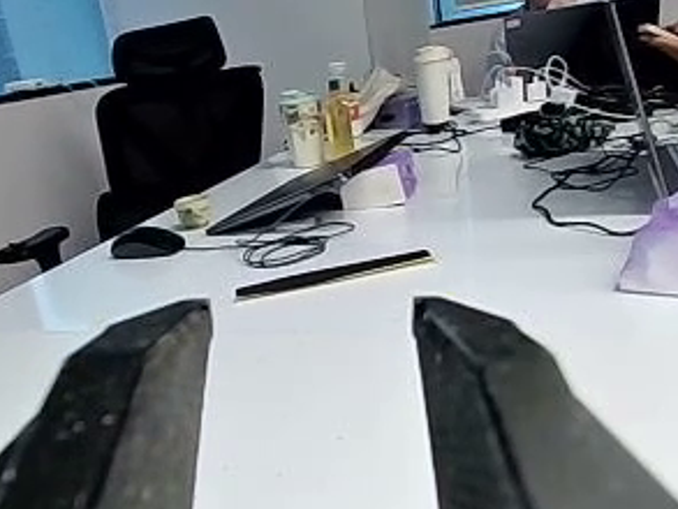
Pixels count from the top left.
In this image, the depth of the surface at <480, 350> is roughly 7.6 cm.
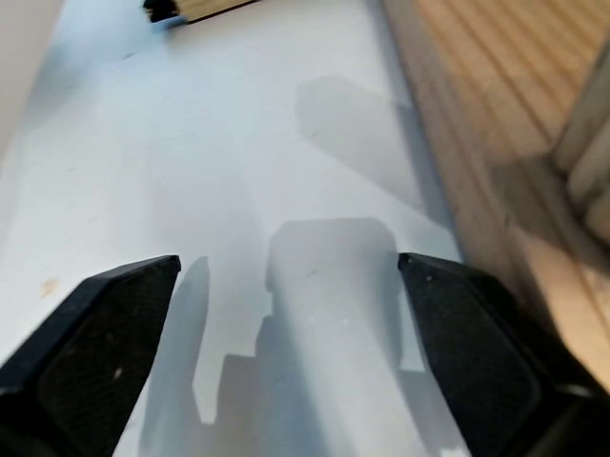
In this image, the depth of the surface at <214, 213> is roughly 12.4 cm.
